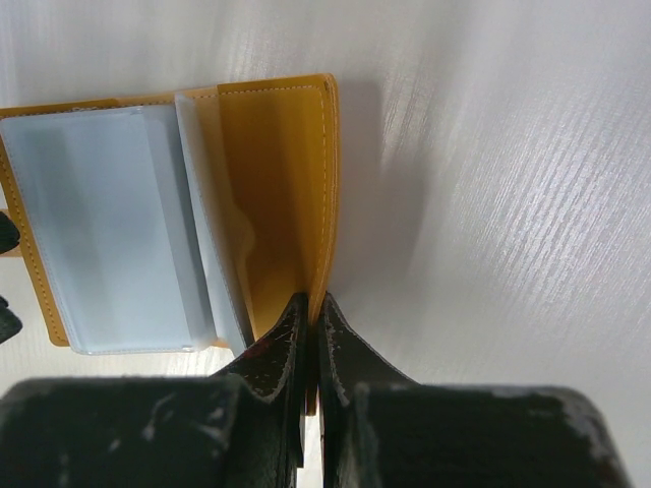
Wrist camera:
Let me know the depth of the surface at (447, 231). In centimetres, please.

13.1 centimetres

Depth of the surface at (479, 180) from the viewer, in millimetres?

123 millimetres

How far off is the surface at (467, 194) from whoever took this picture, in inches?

4.9 inches

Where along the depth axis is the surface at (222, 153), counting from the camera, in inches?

5.6 inches

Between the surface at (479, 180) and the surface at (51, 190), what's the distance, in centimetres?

14.9 centimetres

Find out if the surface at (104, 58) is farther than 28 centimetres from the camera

No

